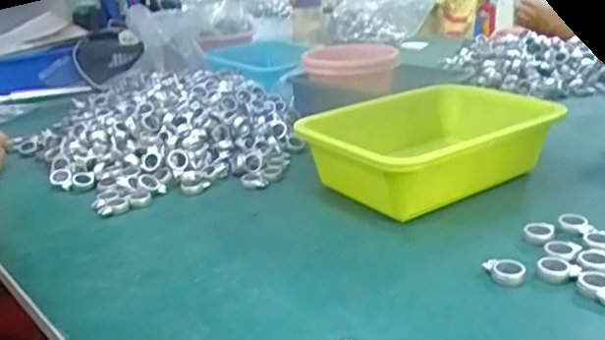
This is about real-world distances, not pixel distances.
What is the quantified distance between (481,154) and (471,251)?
0.340 ft

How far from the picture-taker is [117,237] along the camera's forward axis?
0.585 metres

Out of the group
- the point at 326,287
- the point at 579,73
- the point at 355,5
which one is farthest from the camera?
the point at 355,5

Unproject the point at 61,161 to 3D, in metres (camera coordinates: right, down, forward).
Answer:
(-0.304, -0.011, 0.730)

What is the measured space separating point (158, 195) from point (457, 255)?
1.135 ft

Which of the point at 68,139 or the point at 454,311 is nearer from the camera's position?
the point at 454,311

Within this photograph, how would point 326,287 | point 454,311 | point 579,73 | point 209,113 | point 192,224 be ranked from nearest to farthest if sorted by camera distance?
point 454,311 → point 326,287 → point 192,224 → point 209,113 → point 579,73

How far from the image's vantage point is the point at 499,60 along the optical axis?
0.977 meters

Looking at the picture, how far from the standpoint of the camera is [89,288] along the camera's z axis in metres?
0.492

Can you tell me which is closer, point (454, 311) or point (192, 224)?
point (454, 311)

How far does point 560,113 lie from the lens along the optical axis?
626 millimetres

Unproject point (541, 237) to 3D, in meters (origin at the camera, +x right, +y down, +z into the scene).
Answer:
(0.213, 0.060, 0.515)

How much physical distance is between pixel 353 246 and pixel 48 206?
1.135ft

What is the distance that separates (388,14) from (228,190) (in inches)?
37.39

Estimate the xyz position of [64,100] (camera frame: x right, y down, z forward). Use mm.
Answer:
(-461, -134, 1119)

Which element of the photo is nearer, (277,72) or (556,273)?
(556,273)

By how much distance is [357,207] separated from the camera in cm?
61.3

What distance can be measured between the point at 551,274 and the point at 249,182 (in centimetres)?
35.3

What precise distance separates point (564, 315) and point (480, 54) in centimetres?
65.9

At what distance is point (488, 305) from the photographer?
1.434ft

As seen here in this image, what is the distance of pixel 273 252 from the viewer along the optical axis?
532 millimetres

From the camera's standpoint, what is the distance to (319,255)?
52.8cm

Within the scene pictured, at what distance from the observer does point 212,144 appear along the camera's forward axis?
0.758 metres
